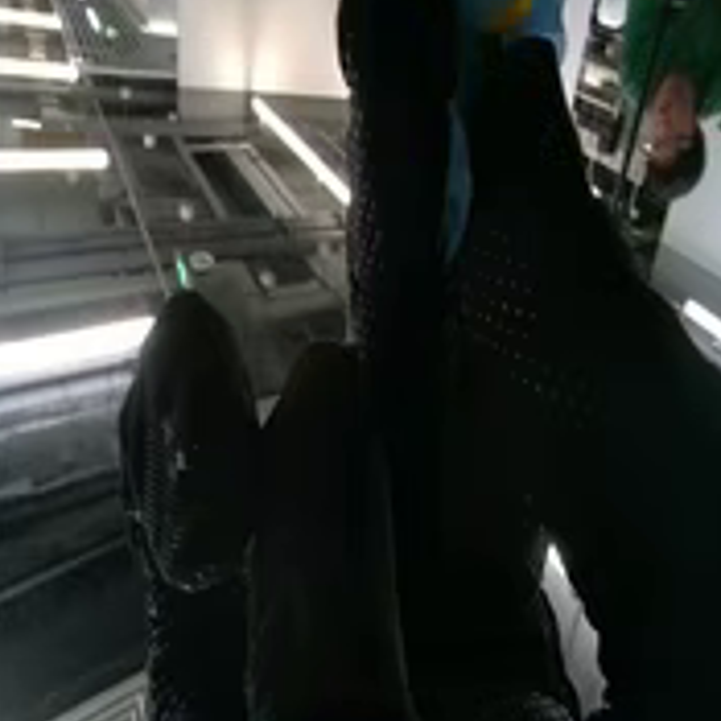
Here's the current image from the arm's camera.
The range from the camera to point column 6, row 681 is 207 cm.
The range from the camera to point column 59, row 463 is 267 cm.
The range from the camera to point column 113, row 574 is 241 cm.
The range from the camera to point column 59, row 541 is 244 cm.
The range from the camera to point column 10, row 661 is 211 cm.
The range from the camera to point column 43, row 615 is 224 cm.
